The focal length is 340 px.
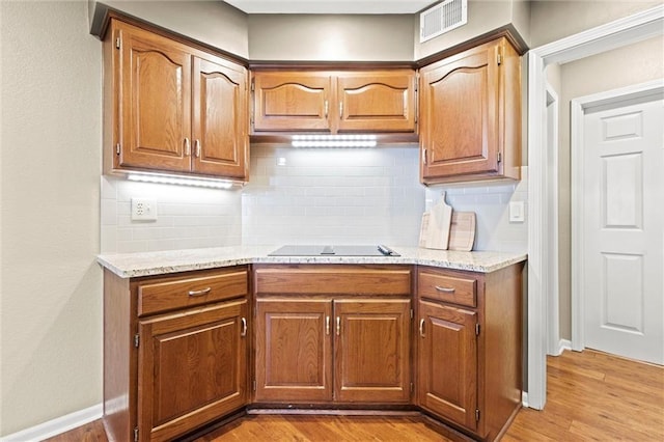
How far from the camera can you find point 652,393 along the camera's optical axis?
2.13 meters

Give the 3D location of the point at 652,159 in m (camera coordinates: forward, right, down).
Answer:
(2.57, 2.39, -0.46)

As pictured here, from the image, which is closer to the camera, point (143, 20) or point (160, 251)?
point (143, 20)

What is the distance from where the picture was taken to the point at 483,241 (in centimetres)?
219

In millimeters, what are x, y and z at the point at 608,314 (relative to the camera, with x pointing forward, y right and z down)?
(2801, 2249, 764)

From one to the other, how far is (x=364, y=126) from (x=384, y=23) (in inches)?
25.9

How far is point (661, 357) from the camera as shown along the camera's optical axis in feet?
8.42

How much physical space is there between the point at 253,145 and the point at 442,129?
1327 mm

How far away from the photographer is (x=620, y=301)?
2.74 metres

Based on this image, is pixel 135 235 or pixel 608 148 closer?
pixel 135 235

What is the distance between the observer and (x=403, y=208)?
8.34 feet

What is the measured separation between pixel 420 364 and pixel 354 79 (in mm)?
1740

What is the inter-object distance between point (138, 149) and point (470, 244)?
6.52ft

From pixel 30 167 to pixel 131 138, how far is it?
487 millimetres

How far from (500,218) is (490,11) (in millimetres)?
1161

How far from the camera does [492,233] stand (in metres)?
2.16

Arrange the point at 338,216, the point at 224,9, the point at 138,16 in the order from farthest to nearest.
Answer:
the point at 338,216
the point at 224,9
the point at 138,16

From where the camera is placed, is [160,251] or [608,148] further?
[608,148]

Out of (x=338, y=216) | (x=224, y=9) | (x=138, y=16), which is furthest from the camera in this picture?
(x=338, y=216)

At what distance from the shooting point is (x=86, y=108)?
72.8 inches

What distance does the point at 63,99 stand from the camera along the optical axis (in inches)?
70.0

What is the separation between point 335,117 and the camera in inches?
86.5

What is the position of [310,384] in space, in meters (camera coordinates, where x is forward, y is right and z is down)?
(1.86, -0.11, 0.88)
